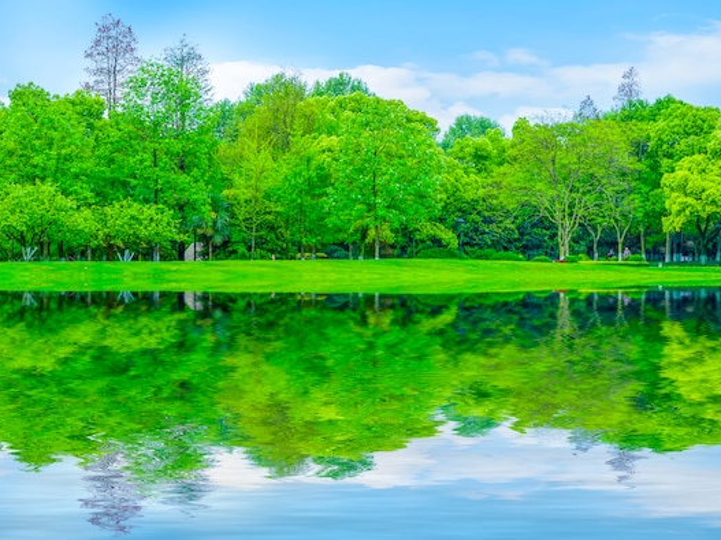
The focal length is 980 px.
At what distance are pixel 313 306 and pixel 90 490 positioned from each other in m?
24.5

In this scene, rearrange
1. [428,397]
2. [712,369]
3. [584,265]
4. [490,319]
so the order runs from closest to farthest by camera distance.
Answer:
[428,397] < [712,369] < [490,319] < [584,265]

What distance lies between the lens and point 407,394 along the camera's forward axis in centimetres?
1323

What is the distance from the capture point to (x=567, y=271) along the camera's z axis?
65460mm

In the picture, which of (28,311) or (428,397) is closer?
(428,397)

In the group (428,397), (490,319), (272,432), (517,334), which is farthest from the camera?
(490,319)

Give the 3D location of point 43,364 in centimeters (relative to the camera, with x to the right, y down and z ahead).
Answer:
(-535, 159, 1640)

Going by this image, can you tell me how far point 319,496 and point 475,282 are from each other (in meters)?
47.2

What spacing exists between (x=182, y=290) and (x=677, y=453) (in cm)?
3749

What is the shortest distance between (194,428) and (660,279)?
2135 inches

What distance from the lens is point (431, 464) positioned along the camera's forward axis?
901 centimetres

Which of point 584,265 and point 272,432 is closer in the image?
point 272,432

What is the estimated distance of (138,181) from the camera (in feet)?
230

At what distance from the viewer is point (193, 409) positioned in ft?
39.0

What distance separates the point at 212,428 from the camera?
1063cm

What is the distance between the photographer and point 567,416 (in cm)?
1150

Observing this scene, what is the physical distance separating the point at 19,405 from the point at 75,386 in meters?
1.70

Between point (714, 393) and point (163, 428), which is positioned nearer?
point (163, 428)

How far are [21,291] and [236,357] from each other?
29.1 meters

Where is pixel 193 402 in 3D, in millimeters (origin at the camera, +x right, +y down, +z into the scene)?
(-2124, 1689, 12407)

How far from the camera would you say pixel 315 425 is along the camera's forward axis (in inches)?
426

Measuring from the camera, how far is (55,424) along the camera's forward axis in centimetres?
1090

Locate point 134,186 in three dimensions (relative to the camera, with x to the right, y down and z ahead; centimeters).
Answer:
(-1695, -627, 7313)
